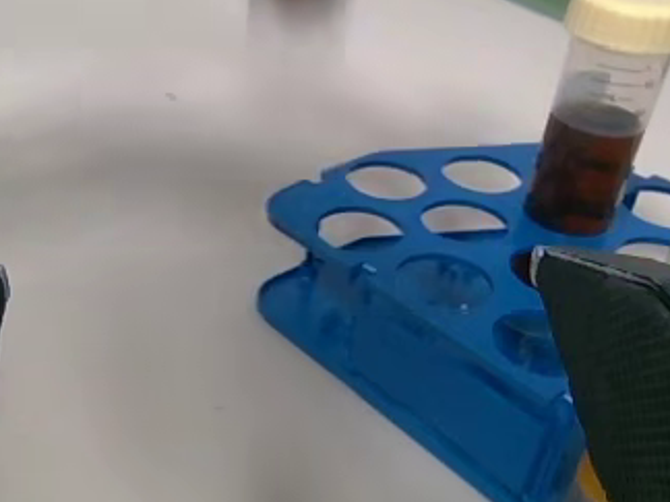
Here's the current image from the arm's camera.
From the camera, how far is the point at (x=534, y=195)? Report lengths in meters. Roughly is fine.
~0.27 meters
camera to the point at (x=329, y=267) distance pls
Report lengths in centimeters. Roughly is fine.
~25 centimeters
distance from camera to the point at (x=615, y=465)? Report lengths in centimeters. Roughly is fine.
~9 centimeters
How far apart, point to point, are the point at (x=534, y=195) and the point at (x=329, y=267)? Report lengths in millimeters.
~71 millimeters
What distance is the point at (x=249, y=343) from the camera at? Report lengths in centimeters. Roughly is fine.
~27 centimeters
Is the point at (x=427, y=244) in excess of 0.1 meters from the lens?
yes
